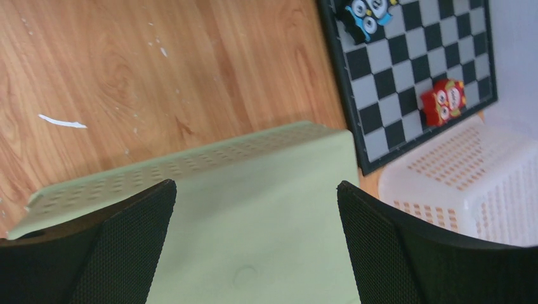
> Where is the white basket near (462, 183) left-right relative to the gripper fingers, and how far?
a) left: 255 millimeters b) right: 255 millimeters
b
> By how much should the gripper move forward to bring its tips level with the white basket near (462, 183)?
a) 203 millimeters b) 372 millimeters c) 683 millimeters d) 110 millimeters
d
